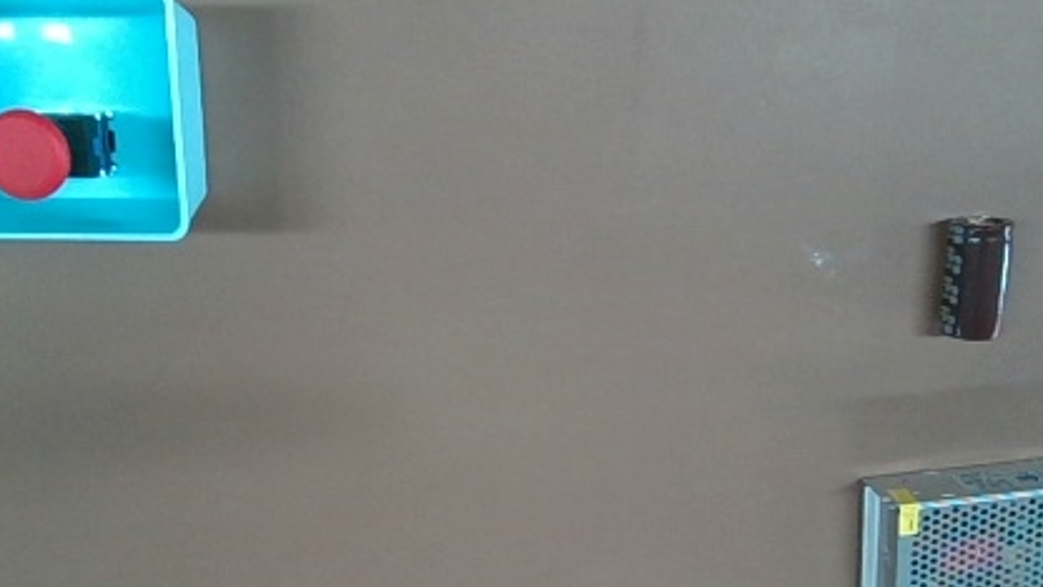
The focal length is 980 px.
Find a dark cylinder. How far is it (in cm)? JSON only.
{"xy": [976, 277], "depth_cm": 50.2}
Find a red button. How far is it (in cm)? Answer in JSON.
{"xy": [23, 141], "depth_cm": 40.9}
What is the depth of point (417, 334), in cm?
52.5
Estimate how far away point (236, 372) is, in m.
0.53
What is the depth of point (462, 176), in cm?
49.8
